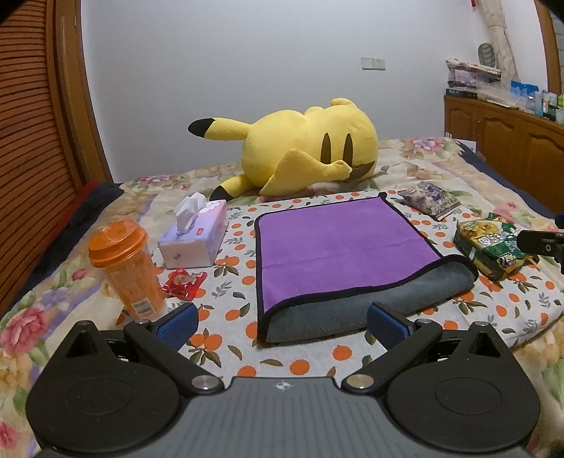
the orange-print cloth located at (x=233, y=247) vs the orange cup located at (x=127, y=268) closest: orange cup
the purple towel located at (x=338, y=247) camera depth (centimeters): 43
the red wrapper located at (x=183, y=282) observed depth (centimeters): 37
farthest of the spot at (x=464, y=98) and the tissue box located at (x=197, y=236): spot at (x=464, y=98)
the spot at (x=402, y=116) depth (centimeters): 158
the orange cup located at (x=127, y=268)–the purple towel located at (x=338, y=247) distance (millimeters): 317
